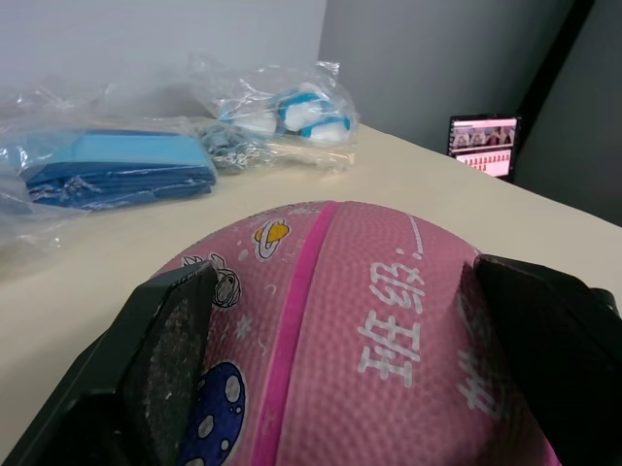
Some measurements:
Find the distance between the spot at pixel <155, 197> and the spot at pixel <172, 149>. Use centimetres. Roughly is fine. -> 6
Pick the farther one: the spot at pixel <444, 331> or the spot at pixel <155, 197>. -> spot at pixel <155, 197>
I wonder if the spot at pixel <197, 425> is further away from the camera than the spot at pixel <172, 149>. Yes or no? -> No
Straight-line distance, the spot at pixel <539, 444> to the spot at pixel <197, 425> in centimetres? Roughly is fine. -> 7
